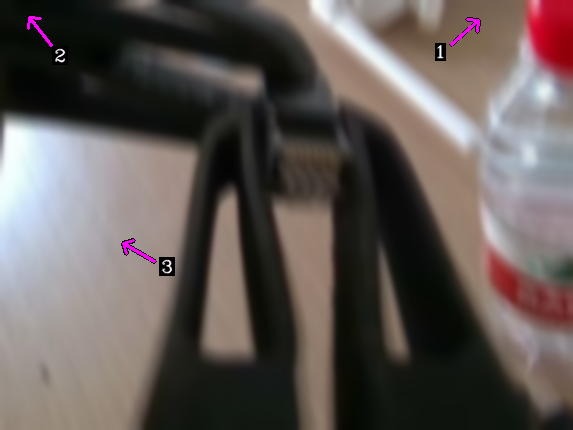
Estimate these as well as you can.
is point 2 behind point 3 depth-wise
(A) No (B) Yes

A

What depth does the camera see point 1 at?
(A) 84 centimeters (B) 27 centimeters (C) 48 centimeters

C

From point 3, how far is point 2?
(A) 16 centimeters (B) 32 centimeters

B

